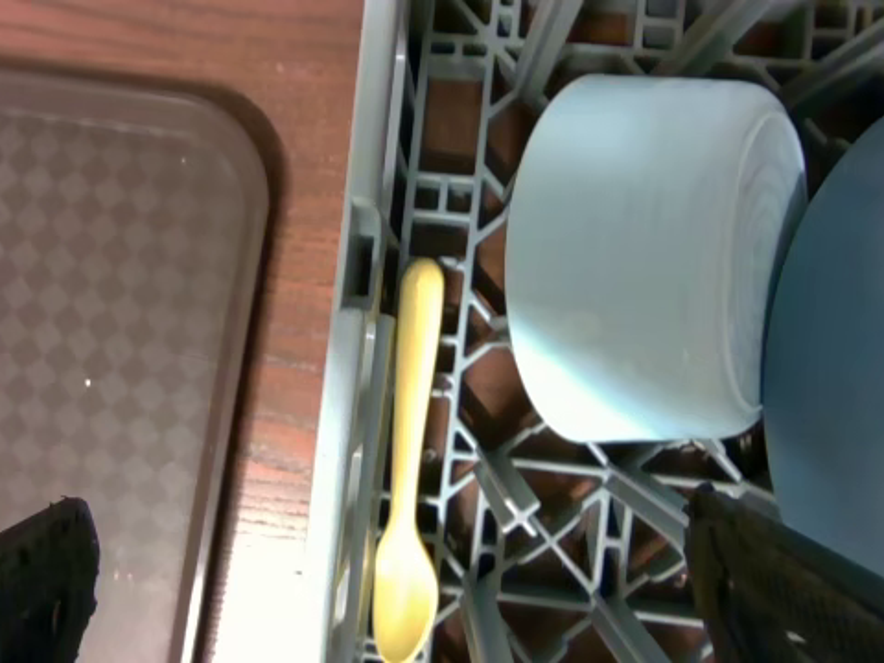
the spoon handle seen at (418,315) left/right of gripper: right
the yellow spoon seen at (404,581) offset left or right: right by 9 mm
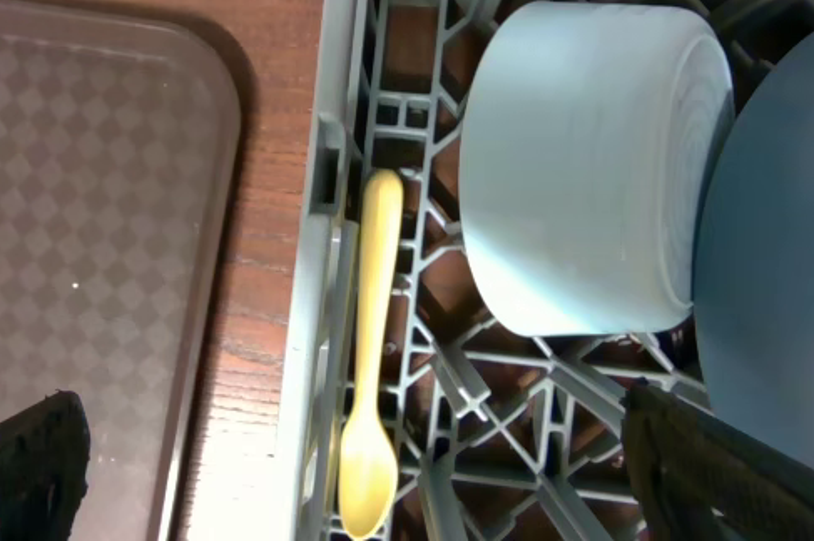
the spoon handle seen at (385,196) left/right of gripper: right
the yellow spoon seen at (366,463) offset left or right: right by 9 mm
